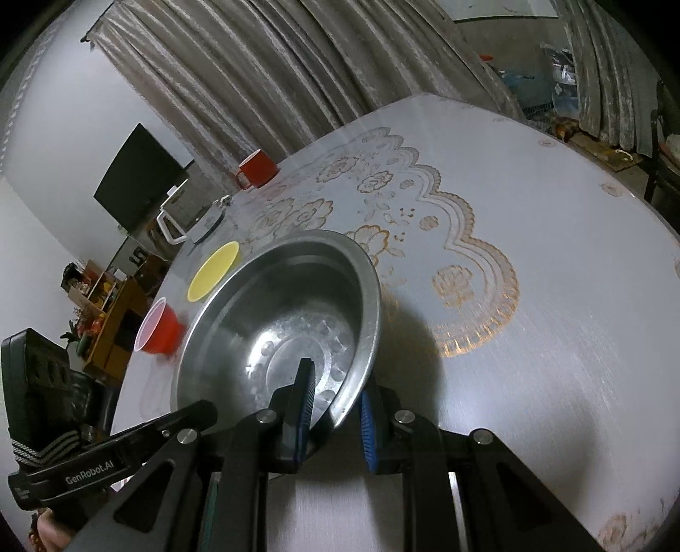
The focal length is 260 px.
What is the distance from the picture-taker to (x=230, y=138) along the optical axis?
60.94 inches

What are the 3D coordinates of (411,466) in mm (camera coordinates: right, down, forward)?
(21, 47, 59)

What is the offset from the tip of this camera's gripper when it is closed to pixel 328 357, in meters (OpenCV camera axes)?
(-0.005, 0.005, 0.048)

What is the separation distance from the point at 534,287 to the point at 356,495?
19.0 centimetres

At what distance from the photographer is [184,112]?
129.8 cm

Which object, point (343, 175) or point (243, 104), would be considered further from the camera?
point (243, 104)

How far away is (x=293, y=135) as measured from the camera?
1550 millimetres

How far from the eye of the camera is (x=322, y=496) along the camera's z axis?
5.63 inches

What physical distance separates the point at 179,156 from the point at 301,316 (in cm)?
218.9

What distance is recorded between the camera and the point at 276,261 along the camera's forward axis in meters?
0.198

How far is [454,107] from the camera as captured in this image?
1.302ft

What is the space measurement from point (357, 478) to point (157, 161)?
2.420 m

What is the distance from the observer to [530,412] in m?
0.110

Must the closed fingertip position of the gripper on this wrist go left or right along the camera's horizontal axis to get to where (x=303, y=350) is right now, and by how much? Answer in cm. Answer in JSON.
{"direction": "left", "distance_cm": 2.4}

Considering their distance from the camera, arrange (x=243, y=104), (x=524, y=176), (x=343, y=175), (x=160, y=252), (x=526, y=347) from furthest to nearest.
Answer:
(x=160, y=252)
(x=243, y=104)
(x=343, y=175)
(x=524, y=176)
(x=526, y=347)

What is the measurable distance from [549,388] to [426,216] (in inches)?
7.95

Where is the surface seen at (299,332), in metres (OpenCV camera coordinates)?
(-0.027, 0.028, 0.202)

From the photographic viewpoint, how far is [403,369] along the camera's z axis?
174mm

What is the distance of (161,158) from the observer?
62.27 inches

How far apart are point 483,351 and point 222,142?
2044 mm

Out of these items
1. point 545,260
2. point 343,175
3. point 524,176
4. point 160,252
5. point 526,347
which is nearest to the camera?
point 526,347

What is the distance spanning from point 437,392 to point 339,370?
66 millimetres

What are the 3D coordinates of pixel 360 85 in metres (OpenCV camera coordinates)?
(0.177, -1.402, 1.313)

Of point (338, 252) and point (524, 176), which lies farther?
point (524, 176)

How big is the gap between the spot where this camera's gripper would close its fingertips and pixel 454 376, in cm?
8.1

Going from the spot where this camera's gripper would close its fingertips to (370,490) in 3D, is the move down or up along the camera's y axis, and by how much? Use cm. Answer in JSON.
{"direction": "down", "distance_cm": 8.7}
